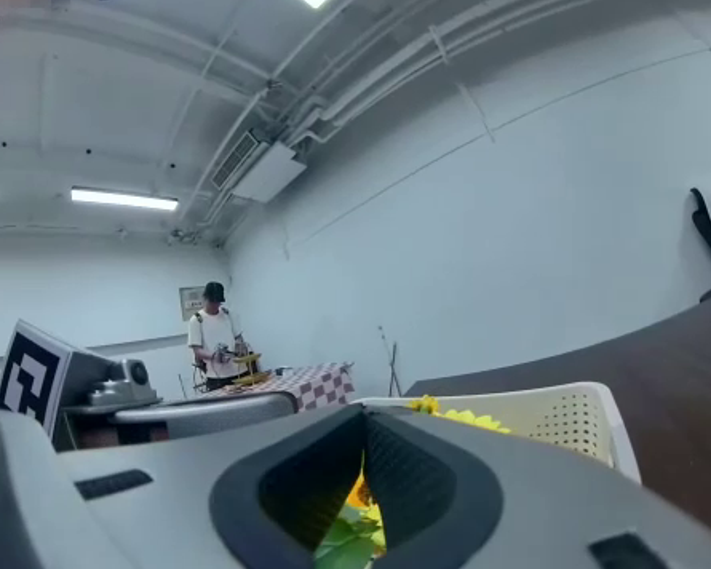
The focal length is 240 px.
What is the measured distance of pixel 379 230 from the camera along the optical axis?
7.237 feet

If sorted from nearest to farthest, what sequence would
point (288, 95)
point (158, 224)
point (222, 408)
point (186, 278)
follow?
point (222, 408), point (288, 95), point (158, 224), point (186, 278)

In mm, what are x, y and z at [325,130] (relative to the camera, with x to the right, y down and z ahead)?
(-301, -1490, 2099)

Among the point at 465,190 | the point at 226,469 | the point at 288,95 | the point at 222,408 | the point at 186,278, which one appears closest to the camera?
the point at 226,469

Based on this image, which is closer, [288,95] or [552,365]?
[552,365]

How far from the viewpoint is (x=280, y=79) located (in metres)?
1.928

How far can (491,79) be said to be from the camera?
4.837 feet

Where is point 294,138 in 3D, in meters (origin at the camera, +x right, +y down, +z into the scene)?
(-0.592, -1.409, 2.096)

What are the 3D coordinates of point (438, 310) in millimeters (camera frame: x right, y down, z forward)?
(677, 215, 1894)

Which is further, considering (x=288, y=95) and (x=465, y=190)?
(x=288, y=95)

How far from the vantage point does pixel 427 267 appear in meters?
1.938

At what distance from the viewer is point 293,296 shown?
9.798ft

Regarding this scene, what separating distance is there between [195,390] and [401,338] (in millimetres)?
3016

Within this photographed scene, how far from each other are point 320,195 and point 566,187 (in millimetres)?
2342

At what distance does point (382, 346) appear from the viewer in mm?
2223

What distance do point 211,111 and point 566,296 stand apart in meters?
3.591

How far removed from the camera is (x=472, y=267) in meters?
1.721

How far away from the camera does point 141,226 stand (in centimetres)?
292.2

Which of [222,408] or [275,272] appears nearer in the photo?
[222,408]

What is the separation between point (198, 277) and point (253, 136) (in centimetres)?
267.6

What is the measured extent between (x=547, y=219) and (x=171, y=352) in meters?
4.652

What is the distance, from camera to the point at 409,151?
1.981 meters

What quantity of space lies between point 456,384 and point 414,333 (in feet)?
4.498
